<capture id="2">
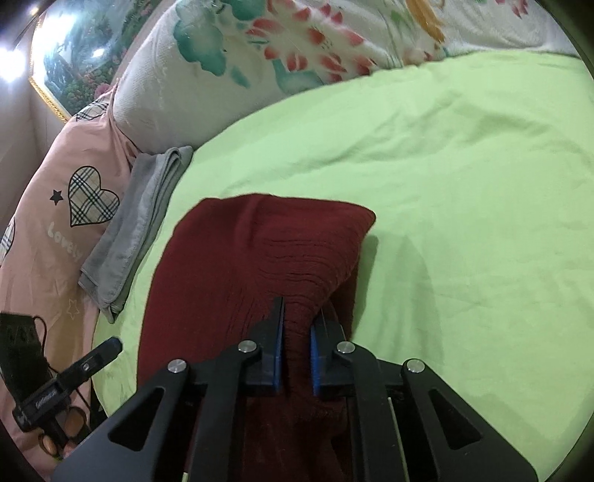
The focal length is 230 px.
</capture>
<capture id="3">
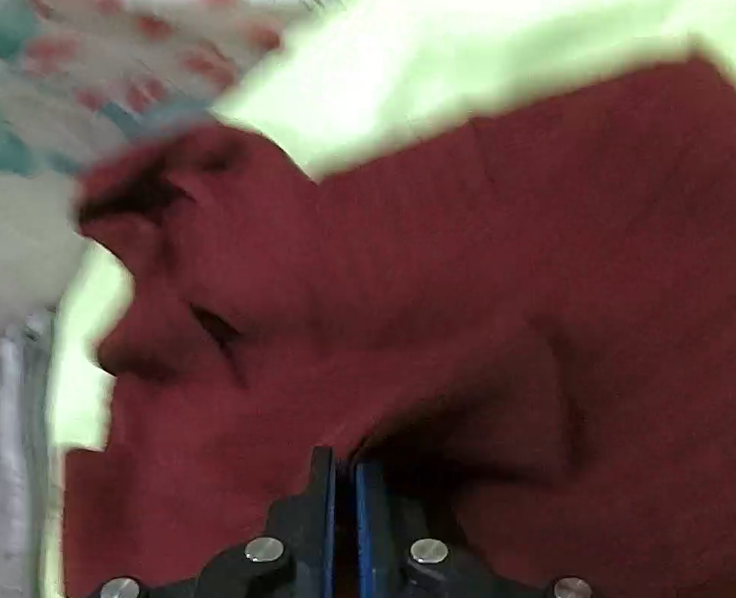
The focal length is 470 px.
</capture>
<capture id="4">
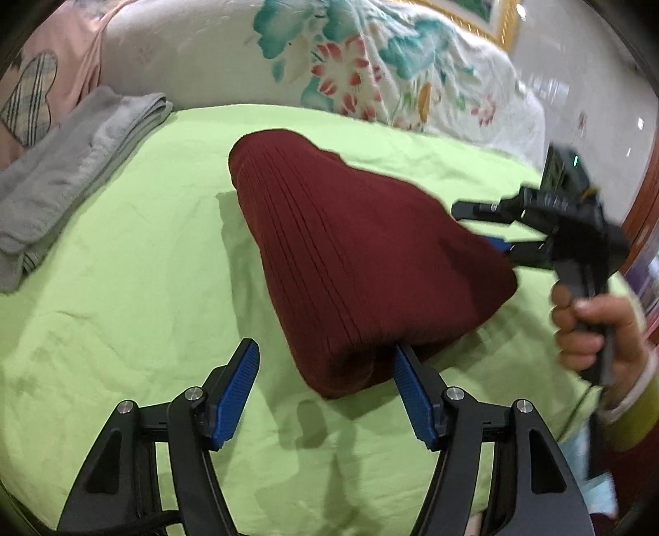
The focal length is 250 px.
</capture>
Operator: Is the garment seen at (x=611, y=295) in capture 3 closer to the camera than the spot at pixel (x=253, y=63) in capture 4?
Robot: yes
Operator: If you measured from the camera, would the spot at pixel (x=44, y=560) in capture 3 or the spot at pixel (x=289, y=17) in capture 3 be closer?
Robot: the spot at pixel (x=289, y=17) in capture 3
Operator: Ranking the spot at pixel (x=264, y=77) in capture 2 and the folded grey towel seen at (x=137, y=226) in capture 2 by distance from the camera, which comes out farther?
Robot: the folded grey towel seen at (x=137, y=226) in capture 2
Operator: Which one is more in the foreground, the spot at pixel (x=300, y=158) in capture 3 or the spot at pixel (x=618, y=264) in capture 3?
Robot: the spot at pixel (x=618, y=264) in capture 3
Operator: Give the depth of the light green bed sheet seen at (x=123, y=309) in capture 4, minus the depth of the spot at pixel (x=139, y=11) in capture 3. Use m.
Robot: -0.127 metres
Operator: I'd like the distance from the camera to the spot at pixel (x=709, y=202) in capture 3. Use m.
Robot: approximately 0.103 metres
